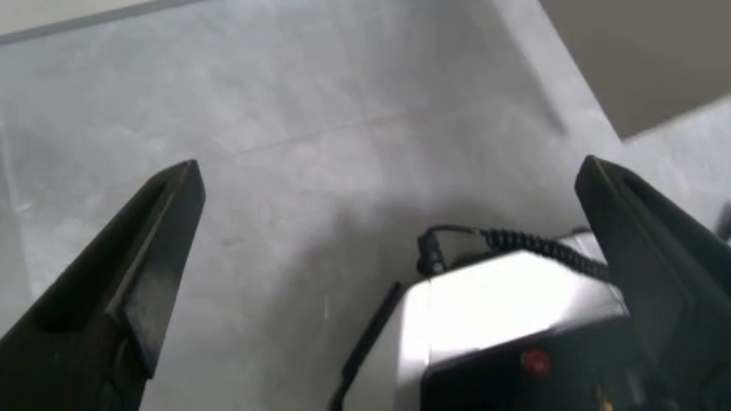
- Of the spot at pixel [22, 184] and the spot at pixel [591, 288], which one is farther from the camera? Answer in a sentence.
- Comparing how far the spot at pixel [591, 288] and the spot at pixel [22, 184] are from the camera, the farther is the spot at pixel [22, 184].
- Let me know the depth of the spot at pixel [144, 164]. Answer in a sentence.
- The distance between the lens and the spot at pixel [144, 164] is 773 mm.
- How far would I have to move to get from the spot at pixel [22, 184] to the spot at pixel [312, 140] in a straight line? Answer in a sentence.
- Measured in 3D, the distance from the spot at pixel [22, 184] to the spot at pixel [312, 140] is 445 mm.
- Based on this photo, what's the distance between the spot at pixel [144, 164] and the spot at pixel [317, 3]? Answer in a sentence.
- The spot at pixel [144, 164] and the spot at pixel [317, 3] are 388 mm apart.
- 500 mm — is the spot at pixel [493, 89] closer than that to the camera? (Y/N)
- N.
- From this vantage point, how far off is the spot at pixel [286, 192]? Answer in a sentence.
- The camera sees the spot at pixel [286, 192] at a depth of 792 mm.
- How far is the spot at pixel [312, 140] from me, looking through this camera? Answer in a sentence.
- The estimated depth of the spot at pixel [312, 140] from the camera is 809 mm.
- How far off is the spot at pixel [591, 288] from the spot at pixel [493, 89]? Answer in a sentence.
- The distance of the spot at pixel [493, 89] from the spot at pixel [591, 288] is about 412 mm.
